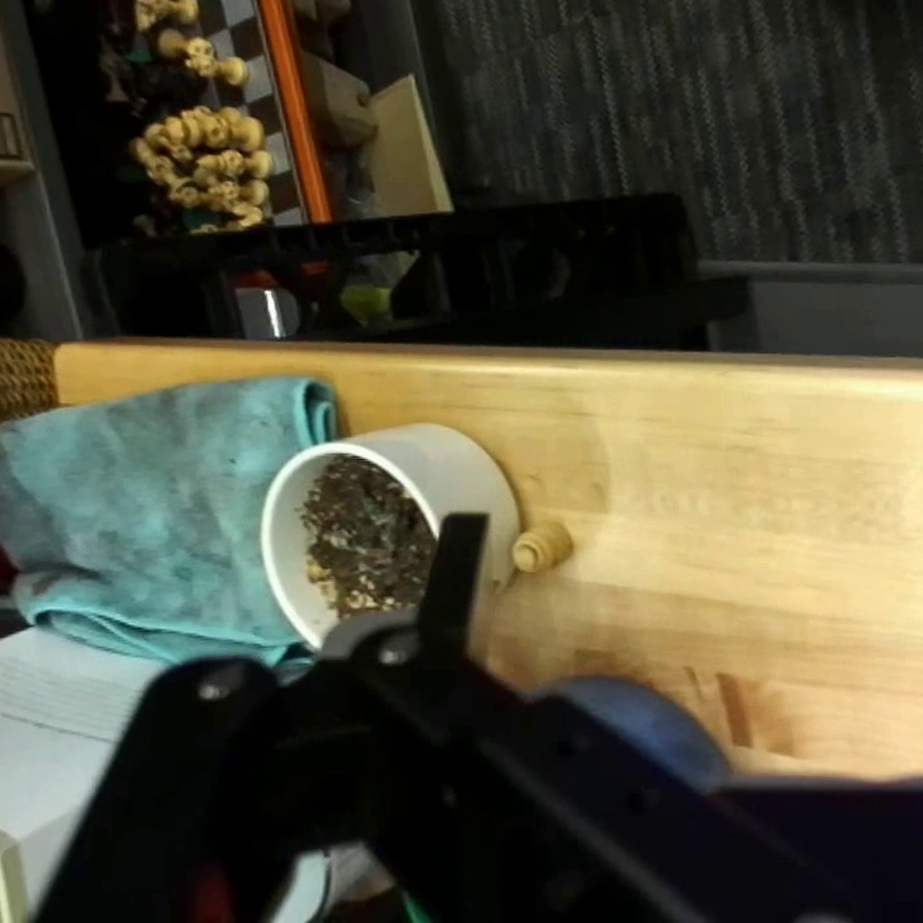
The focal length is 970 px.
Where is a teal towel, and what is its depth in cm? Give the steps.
Pixel: (128, 481)
Opposite edges: (155, 657), (158, 391)
Size in pixels = sqrt((158 - 155)^2 + (657 - 391)^2) = 266 px
True size ≈ 12.0 cm
Depth = focal length * true size / size in pixels = 970 * 12.0 / 266 = 43.8 cm
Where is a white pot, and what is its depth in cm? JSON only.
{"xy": [427, 455], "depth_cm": 34.0}
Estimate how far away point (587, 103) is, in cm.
135.1
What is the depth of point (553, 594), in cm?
36.9
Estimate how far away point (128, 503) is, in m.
0.435
